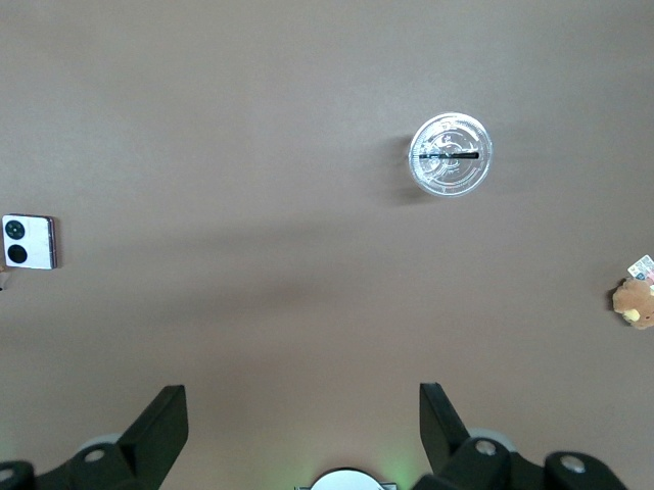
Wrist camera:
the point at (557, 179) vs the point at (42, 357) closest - the point at (557, 179)
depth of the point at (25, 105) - 23.7 inches
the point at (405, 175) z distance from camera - 23.8 inches
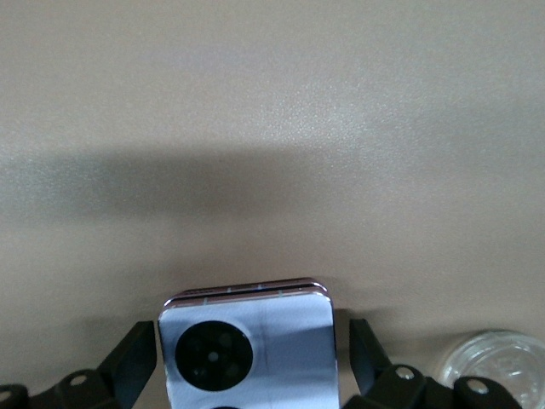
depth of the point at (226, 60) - 5.3 inches
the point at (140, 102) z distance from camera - 5.3 inches
